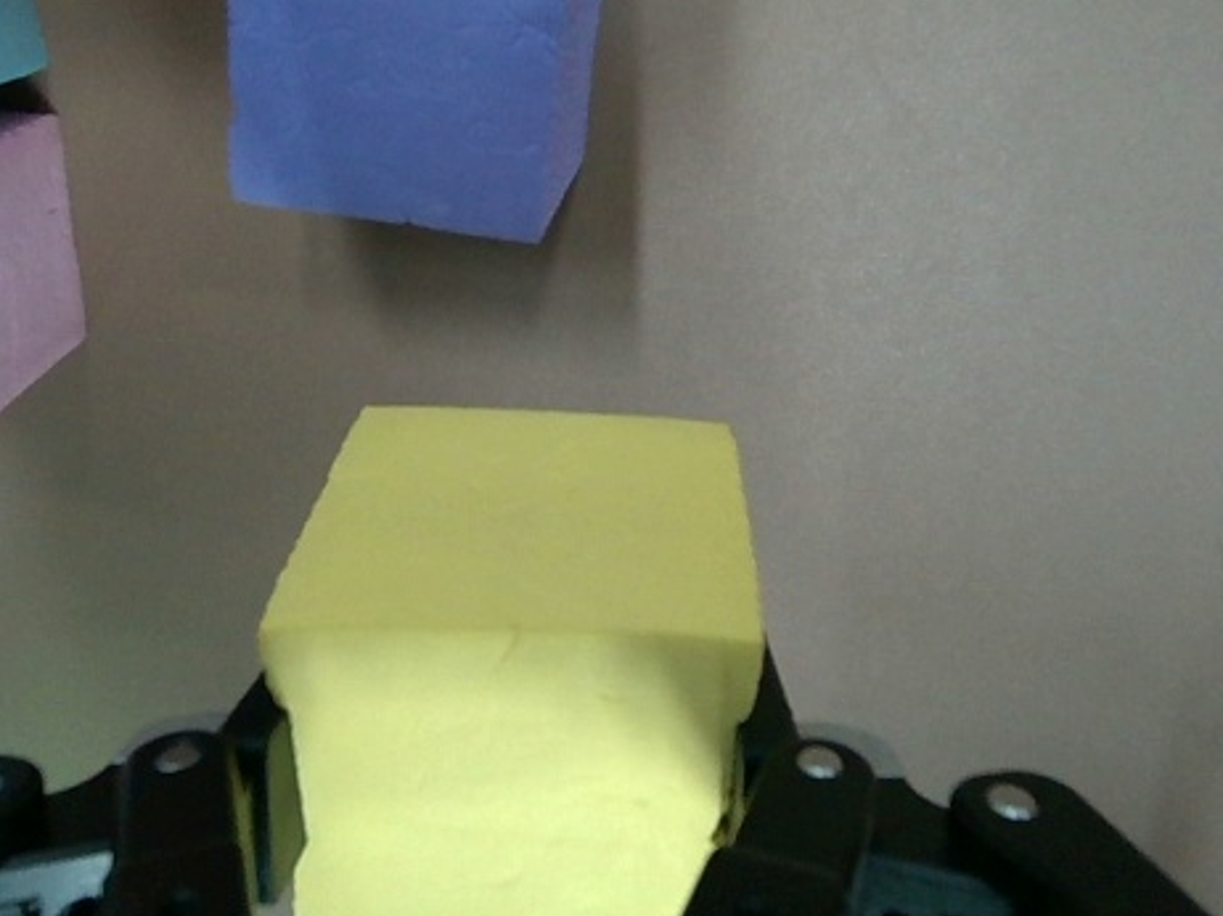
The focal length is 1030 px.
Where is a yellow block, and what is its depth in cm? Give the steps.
Position in the image: (514, 631)
Edge pixels: (268, 671), (758, 671)
Span in the image = 758 - 268 = 490 px
True span ~ 5.9 cm
Depth = focal length * true span / span in the image = 1030 * 5.9 / 490 = 12.4 cm
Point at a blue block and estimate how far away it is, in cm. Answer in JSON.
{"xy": [414, 33], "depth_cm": 18.2}
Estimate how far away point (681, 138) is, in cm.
24.2
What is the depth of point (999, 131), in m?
0.234
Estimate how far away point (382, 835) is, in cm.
13.1
